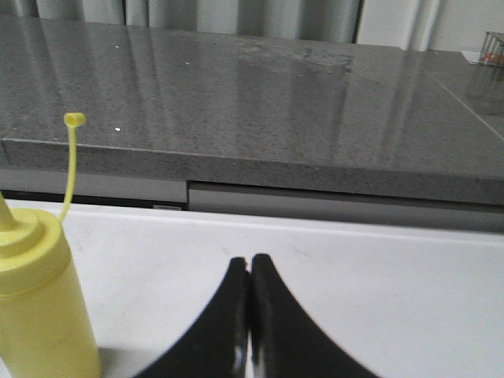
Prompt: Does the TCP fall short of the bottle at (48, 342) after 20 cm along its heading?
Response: no

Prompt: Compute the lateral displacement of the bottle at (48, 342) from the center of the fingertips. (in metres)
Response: Looks like 0.140 m left.

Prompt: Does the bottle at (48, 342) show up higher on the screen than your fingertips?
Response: No.

